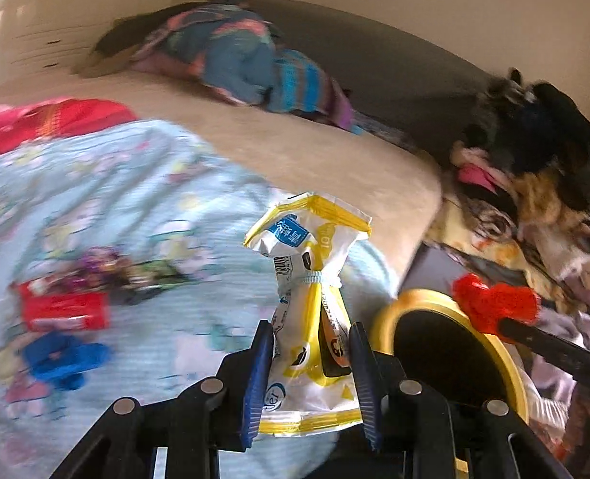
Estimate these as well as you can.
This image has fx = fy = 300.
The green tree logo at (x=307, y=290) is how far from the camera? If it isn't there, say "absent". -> absent
How far into the scene is the point at (x=92, y=187), counting from the camera? -> 36.4 cm
From where this photo was taken, how far away is the bin? If it isn't there, say "absent". -> 30.8 cm
Does this frame include the red bag? -> Yes
Is a red wrapper in the frame? -> Yes
Point to the light blue cartoon blanket, then give the depth in cm. If it isn't there, say "absent". -> (x=131, y=192), 36.8 cm
